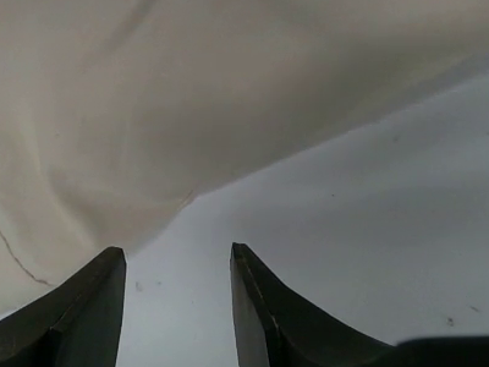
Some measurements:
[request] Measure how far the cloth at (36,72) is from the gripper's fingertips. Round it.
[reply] roughly 9 centimeters
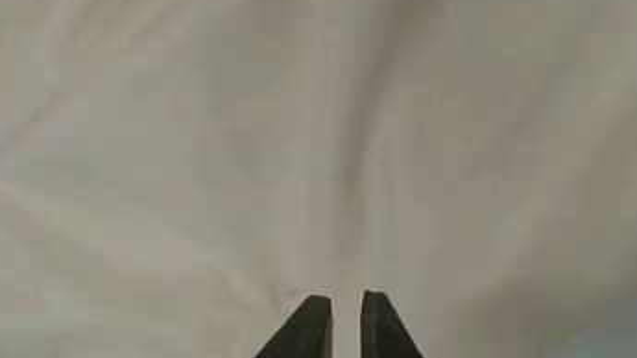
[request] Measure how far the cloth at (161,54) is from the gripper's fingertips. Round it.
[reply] roughly 18 centimeters
